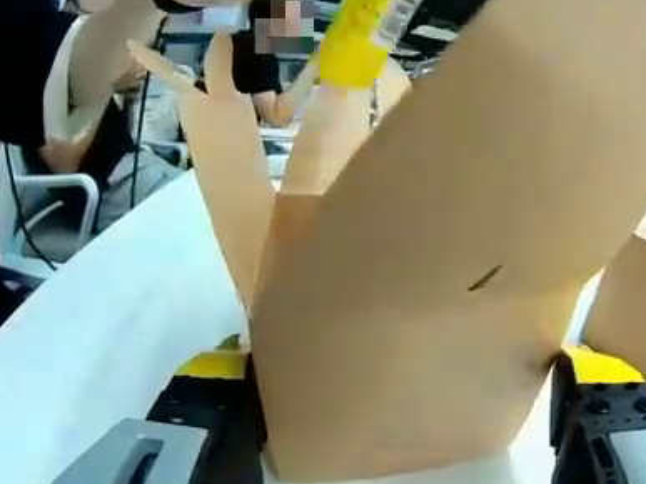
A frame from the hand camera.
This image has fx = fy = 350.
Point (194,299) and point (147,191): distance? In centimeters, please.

Best guess: 77.4 centimeters.

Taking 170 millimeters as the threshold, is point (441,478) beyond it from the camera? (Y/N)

N

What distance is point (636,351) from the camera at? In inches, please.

Maybe 5.2 inches.

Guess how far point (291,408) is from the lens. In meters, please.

Somewhere near 0.088 meters.

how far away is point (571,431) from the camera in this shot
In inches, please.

Close to 2.4 inches.

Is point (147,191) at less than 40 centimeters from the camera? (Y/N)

N

